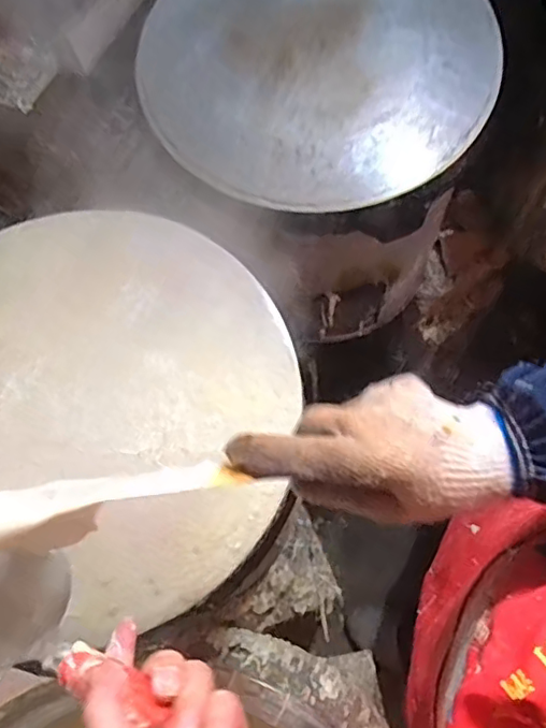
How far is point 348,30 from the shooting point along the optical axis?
680 mm

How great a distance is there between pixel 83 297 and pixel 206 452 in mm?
189

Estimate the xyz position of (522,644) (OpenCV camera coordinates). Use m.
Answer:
(0.141, 0.159, 0.333)

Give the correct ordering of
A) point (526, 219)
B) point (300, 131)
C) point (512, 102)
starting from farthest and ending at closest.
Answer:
point (526, 219), point (512, 102), point (300, 131)

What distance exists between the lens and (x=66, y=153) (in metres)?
0.93

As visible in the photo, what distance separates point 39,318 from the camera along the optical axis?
0.57m

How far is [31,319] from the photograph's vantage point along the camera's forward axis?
1.859ft

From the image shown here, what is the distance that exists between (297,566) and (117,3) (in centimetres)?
77.6

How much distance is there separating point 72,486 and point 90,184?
0.74m

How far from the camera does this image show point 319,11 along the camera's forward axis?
0.69 m

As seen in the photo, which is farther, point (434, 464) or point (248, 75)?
point (248, 75)

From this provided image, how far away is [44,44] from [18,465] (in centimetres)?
51.3

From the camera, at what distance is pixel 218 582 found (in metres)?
0.48

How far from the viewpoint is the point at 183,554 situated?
0.48 meters

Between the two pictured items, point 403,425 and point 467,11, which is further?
point 467,11

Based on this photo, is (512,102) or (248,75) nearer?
(248,75)

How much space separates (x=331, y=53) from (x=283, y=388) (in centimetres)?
38.7

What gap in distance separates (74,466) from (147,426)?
67mm

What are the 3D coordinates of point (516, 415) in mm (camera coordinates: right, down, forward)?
(148, 32, 364)

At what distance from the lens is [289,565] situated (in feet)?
2.87

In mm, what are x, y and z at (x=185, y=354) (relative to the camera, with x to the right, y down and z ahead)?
(-76, -7, 540)

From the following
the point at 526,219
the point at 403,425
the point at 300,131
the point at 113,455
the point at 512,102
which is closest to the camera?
the point at 403,425

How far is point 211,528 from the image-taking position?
48.9cm
